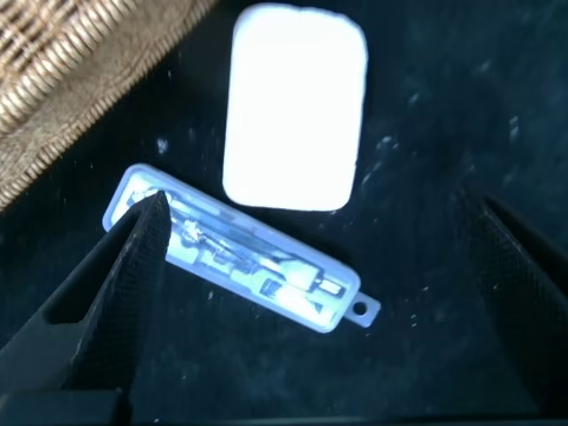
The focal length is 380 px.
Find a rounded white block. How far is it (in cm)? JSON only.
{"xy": [296, 109], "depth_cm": 16.7}
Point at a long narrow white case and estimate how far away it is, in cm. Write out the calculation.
Location: (252, 266)
Edge pixels: (115, 191), (372, 320)
Size in pixels = sqrt((372 - 115)^2 + (320 - 191)^2) = 288 px
Physical size ≈ 14.7 cm
Distance = focal length * physical size / size in pixels = 380 * 14.7 / 288 = 19.4 cm
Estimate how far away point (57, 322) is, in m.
0.076
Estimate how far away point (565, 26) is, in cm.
19.0
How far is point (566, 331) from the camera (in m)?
0.073
